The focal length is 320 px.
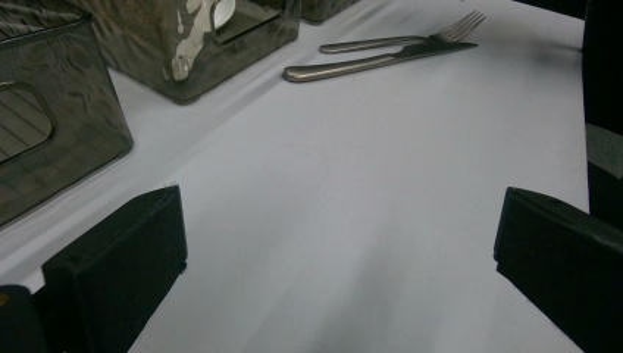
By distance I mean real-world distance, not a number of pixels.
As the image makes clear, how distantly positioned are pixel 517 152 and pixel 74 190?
288 mm

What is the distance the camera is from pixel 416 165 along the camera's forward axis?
213mm

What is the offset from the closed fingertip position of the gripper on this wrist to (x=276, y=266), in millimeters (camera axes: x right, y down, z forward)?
(-26, 36, 41)

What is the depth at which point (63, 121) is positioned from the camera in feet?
0.49

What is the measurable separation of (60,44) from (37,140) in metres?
0.04

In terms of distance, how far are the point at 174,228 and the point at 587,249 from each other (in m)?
0.09

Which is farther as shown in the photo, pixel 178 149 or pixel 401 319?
pixel 178 149

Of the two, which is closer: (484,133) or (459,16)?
(484,133)

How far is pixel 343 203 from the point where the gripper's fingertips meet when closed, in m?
0.07

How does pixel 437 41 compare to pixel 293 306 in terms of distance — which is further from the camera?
pixel 437 41

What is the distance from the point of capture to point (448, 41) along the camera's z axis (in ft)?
1.12

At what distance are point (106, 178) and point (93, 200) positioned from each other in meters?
0.01

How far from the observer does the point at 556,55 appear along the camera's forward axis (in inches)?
13.99

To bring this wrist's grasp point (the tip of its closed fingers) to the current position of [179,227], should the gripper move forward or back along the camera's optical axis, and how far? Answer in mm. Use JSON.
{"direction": "back", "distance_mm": 30}

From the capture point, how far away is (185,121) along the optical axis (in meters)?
0.21

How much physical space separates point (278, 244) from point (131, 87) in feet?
0.55

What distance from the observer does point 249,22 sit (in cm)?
24.0

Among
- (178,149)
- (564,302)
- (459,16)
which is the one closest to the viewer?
(564,302)

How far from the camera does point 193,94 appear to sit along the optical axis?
22.4 centimetres

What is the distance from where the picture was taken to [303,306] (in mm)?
143

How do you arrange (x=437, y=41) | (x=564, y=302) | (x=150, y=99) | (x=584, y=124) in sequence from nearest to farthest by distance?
(x=564, y=302), (x=150, y=99), (x=584, y=124), (x=437, y=41)

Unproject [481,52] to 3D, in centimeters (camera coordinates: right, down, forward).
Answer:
(18.1, -13.3, 33.9)

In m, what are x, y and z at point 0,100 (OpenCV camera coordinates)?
(-0.124, -0.030, 0.126)

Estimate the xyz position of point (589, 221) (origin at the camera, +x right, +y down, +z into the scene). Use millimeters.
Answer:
(59, 9, 67)

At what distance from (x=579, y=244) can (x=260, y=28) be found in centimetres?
24.8

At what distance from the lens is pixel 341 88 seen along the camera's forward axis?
261 mm

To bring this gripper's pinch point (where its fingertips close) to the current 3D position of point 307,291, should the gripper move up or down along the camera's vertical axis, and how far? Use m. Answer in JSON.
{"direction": "down", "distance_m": 0.046}
